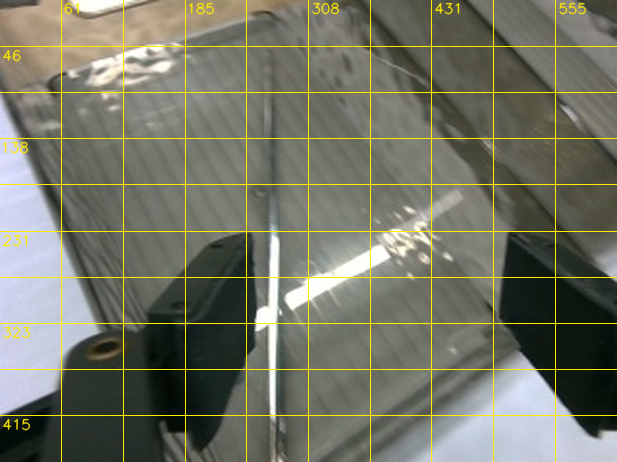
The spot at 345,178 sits 24.0 centimeters from the camera.
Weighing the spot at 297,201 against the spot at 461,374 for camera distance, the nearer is the spot at 461,374.
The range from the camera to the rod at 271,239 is 22.0 centimeters.
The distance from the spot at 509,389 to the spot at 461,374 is 2.5 centimeters.
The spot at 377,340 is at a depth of 20.2 centimeters.
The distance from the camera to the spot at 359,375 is 19.4 centimeters.
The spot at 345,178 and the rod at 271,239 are 5.7 centimeters apart.
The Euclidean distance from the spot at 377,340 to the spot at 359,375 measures 1.9 centimeters.
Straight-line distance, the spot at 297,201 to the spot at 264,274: 4.6 centimeters.
